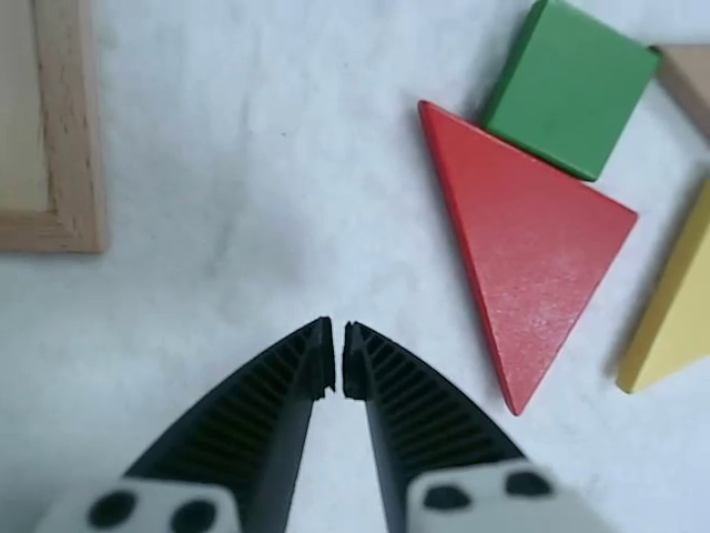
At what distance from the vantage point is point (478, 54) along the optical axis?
0.136 m

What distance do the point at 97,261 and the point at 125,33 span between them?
0.060 meters

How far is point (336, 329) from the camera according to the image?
0.150 m

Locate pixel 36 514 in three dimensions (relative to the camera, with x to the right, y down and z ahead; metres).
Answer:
(-0.103, 0.077, 0.155)

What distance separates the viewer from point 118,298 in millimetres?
142

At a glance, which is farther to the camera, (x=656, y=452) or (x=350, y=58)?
(x=656, y=452)

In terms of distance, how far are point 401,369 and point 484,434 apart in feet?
0.080

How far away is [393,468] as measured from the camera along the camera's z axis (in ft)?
0.273

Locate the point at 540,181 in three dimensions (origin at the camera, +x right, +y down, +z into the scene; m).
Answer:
(0.047, -0.023, 0.135)

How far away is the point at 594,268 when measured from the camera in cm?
14.1

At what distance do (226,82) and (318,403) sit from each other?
0.315ft

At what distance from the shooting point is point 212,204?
0.139 metres

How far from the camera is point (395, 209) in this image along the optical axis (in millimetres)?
143

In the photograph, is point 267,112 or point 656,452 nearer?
point 267,112

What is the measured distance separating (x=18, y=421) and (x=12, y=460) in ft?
0.044

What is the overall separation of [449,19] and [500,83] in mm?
22

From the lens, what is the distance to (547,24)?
12.5 centimetres

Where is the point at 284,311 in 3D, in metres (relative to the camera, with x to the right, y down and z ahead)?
(-0.024, 0.013, 0.147)

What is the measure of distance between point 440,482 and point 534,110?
9.6 centimetres

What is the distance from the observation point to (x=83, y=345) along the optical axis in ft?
0.473
